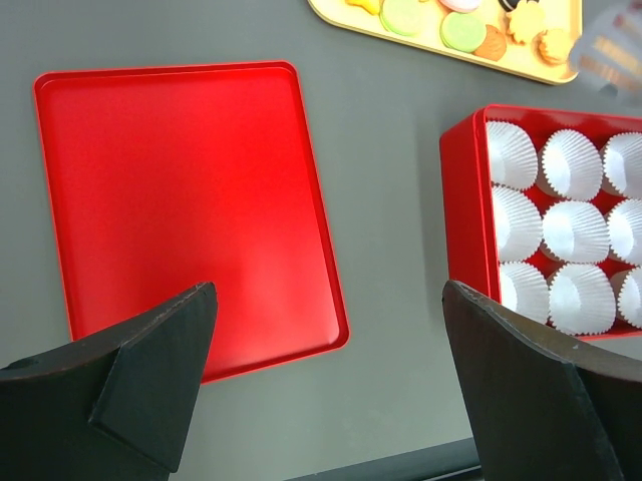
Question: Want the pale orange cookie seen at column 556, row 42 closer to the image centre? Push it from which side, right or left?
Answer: Right

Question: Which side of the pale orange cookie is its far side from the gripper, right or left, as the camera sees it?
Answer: Right

